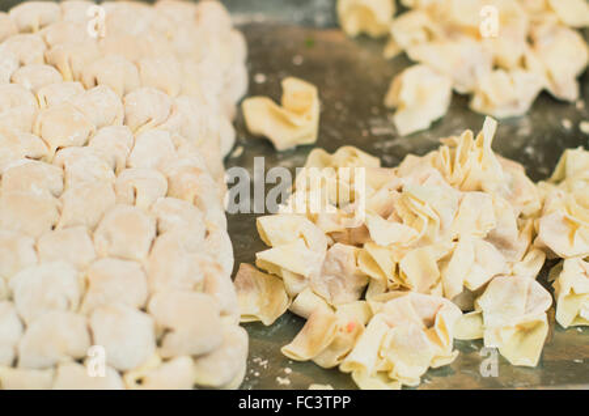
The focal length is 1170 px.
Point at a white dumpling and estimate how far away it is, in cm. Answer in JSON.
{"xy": [186, 323], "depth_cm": 56.3}
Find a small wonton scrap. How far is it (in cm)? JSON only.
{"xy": [285, 115], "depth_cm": 80.4}
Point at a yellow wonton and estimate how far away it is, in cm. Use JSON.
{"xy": [515, 318], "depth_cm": 64.1}
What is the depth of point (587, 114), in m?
0.875
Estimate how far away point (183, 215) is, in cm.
60.7
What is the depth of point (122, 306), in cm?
56.2
